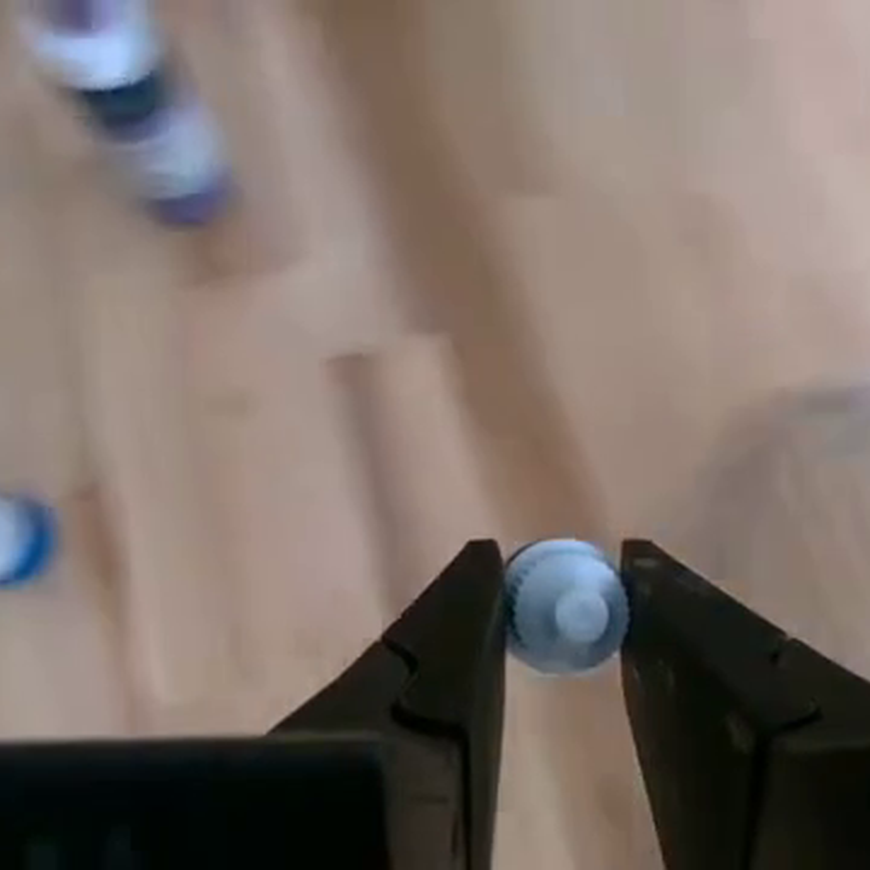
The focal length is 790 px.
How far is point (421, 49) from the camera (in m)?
0.333
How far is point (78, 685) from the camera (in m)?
0.273
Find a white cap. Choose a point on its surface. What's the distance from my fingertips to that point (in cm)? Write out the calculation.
Where the fingertips would meet: pixel (567, 572), depth ~ 10.9 cm
White cap: pixel (564, 607), depth ~ 9.6 cm
Ahead = object depth - fingertip depth = 9.6 - 10.9 = -1.3 cm
Right of the fingertips ~ -0.2 cm
Down from the fingertips ~ 0.2 cm
Total distance = sqrt(ahead**2 + right**2 + down**2) = sqrt((-1.3)**2 + (-0.2)**2 + 0.2**2) = 1.3 cm
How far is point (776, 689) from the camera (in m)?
0.064
